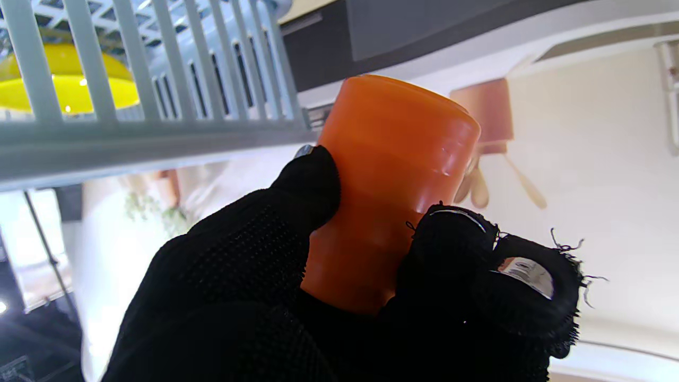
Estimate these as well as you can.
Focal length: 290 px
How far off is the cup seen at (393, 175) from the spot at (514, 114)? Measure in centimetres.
Roughly 32.8 centimetres
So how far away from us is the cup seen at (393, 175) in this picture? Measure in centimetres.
Roughly 10.5 centimetres
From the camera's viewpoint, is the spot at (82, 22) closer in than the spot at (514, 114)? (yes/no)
Yes
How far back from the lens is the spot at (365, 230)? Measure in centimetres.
Roughly 11.0 centimetres
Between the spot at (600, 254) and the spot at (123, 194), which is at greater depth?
The spot at (123, 194)
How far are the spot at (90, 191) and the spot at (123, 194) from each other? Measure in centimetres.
Roughly 14.5 centimetres
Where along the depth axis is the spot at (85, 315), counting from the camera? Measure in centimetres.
Roughly 96.7 centimetres
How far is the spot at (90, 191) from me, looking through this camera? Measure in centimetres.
Roughly 86.8 centimetres
